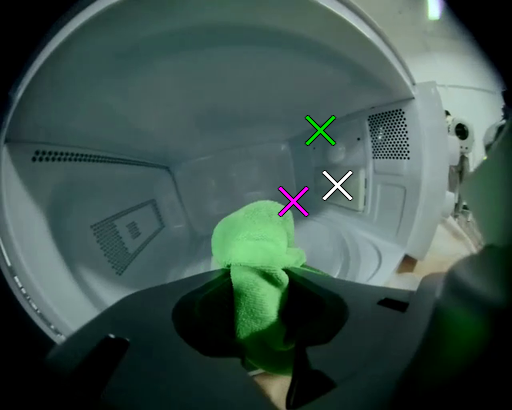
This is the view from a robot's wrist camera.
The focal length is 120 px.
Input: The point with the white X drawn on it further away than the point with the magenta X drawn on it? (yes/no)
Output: No
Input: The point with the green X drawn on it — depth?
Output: About 189 mm
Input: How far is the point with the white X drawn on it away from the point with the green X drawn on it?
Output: About 106 mm
